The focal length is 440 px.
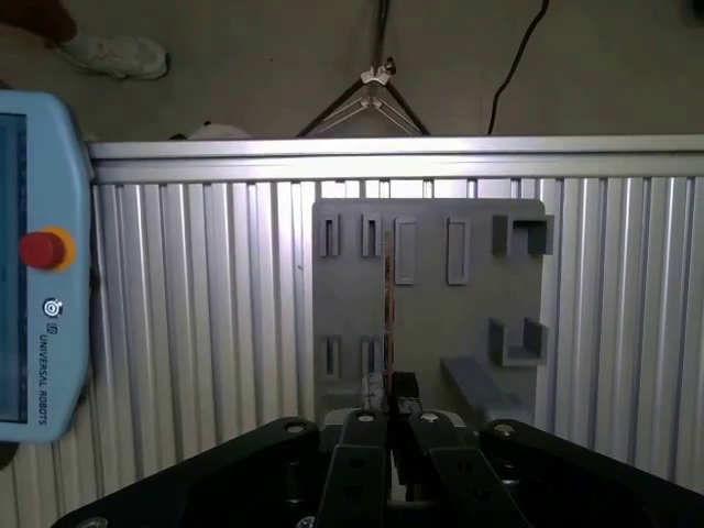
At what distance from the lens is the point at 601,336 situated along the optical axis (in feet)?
1.322

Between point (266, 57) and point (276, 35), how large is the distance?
0.197 feet

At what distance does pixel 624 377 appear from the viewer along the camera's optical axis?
1.334 ft

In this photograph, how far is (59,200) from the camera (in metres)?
0.348

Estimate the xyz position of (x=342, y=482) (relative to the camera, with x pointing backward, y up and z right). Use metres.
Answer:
(-0.087, -0.043, -0.002)

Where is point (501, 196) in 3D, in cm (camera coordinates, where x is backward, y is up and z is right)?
(-38.9, 6.5, 13.3)

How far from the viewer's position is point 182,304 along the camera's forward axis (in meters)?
0.399

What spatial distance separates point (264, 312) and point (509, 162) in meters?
0.261

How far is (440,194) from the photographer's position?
389 millimetres

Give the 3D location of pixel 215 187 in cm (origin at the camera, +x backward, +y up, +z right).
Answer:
(-38.9, 7.3, -12.3)

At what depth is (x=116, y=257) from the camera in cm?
39.4

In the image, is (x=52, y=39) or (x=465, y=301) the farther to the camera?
(x=52, y=39)

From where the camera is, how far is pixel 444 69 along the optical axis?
1113mm

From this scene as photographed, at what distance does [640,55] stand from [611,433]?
3.635 feet

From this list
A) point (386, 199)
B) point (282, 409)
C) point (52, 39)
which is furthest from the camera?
point (52, 39)

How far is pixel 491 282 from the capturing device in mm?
391

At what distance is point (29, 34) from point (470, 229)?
4.346ft

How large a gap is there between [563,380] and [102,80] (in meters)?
1.279

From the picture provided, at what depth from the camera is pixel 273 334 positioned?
40.3 cm

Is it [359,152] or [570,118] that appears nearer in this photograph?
[359,152]

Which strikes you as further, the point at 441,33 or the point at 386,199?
the point at 441,33

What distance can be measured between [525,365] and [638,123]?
1075 mm

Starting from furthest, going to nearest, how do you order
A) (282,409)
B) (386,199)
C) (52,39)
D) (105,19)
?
1. (105,19)
2. (52,39)
3. (282,409)
4. (386,199)
